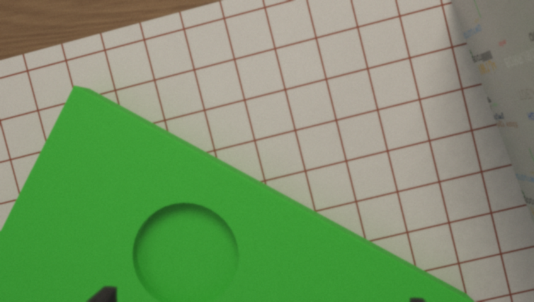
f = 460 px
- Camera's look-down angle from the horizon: 86 deg
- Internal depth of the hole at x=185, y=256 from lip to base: 0.5 centimetres
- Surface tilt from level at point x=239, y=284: 0 deg
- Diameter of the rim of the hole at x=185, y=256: 4.3 centimetres
